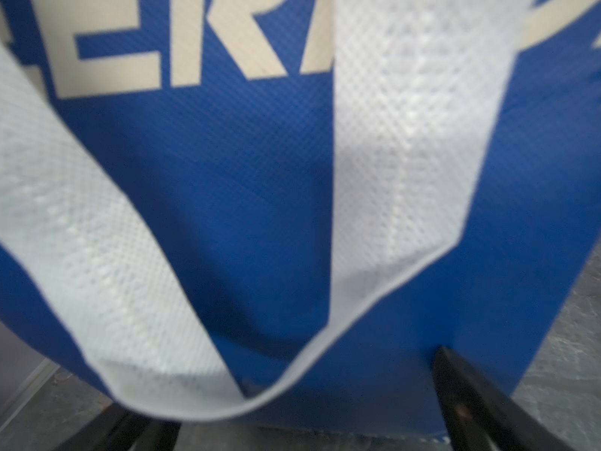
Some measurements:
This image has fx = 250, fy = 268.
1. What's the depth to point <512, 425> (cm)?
approximately 6.1 cm
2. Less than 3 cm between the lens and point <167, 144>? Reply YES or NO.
NO
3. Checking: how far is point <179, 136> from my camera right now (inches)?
approximately 2.4 in
